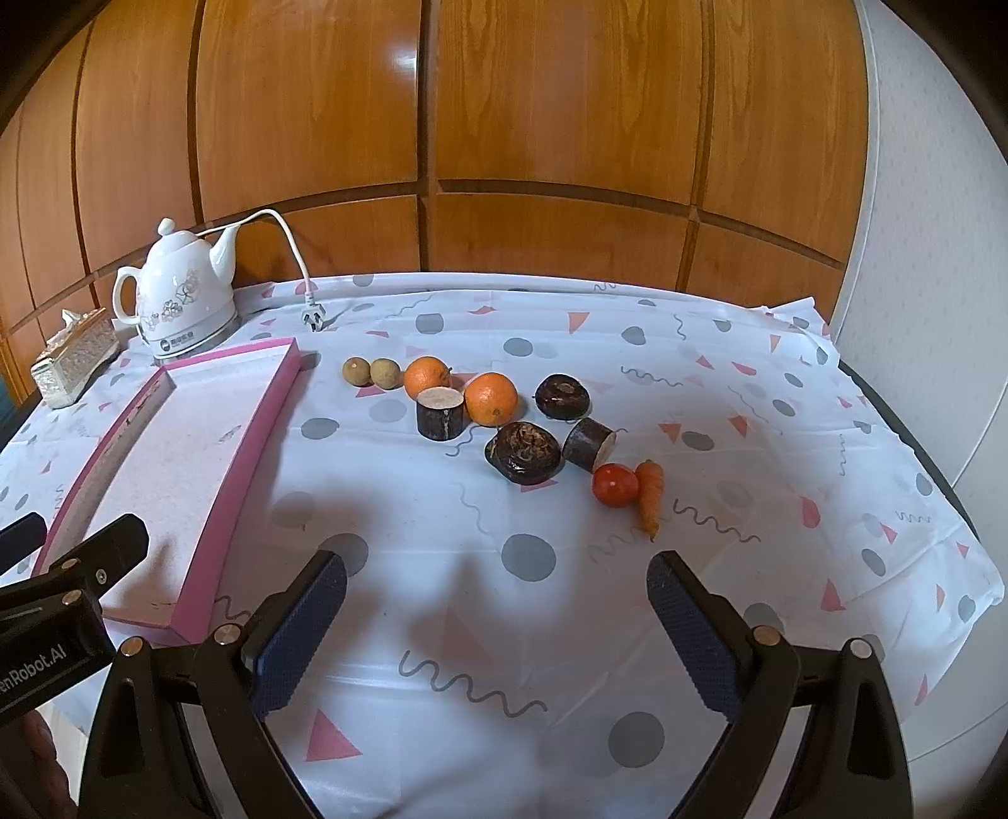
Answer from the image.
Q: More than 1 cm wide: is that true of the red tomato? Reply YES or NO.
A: YES
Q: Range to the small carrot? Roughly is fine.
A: 23 cm
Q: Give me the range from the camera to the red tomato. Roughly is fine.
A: 23 cm
